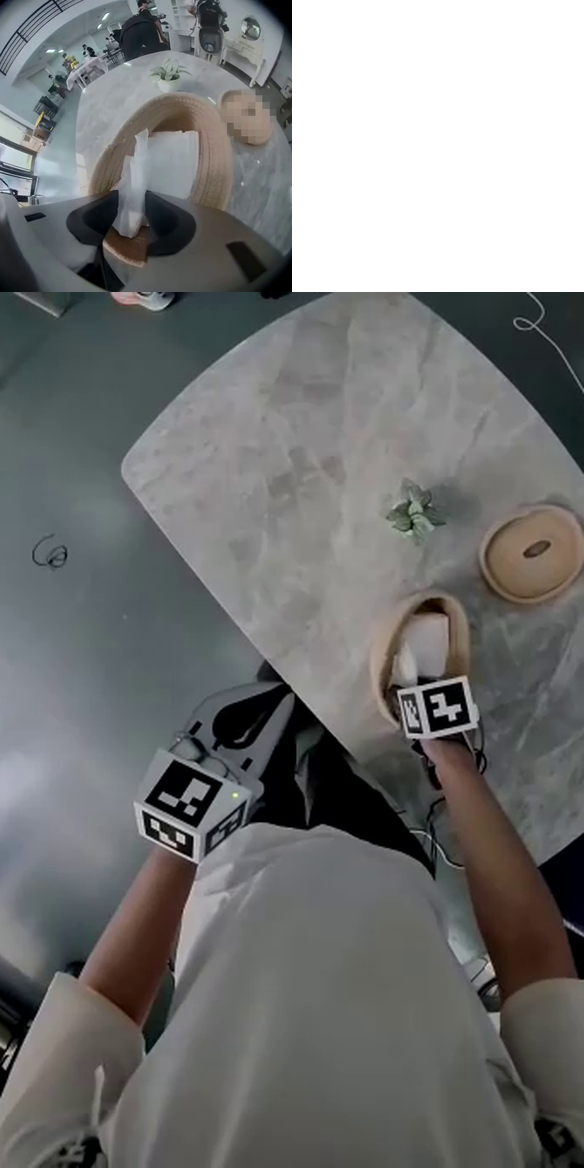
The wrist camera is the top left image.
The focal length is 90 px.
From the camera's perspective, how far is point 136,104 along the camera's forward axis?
9.88 inches

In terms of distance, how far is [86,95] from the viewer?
1.036 ft

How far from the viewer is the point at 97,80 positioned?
35.6 centimetres

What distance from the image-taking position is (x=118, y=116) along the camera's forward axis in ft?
0.766

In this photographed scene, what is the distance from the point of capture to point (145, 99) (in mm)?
253
